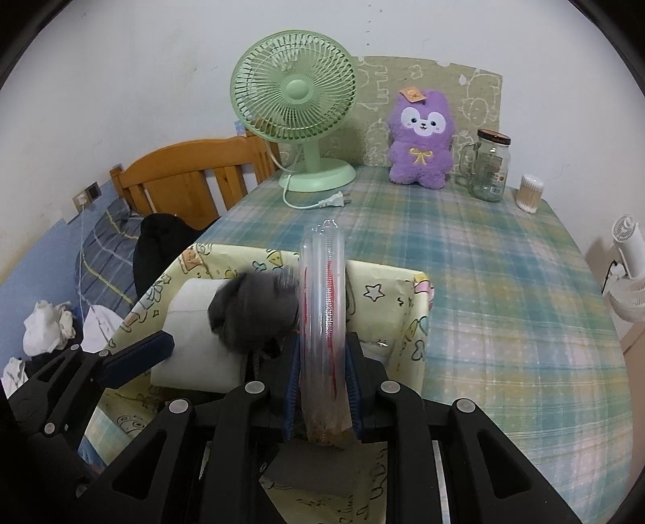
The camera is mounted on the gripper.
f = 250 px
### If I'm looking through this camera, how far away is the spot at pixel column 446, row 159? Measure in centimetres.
41.3 cm

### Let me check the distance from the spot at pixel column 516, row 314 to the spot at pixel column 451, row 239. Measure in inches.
5.9 in

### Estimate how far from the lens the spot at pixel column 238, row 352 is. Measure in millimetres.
135 mm

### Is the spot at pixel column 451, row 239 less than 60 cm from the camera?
yes

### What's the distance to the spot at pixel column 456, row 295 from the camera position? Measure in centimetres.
25.1 cm

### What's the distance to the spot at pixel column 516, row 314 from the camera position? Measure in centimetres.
21.7 cm

